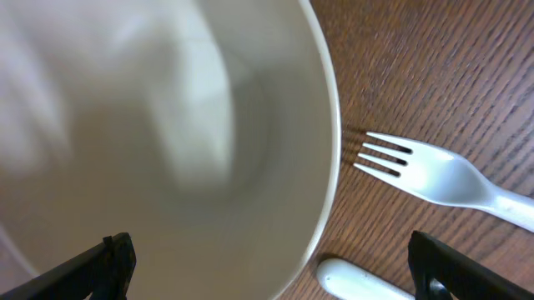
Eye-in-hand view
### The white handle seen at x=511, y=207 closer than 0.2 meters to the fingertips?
yes

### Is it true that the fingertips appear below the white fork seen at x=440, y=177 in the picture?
yes

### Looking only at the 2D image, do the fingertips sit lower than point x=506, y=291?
no

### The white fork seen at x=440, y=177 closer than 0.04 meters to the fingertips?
no

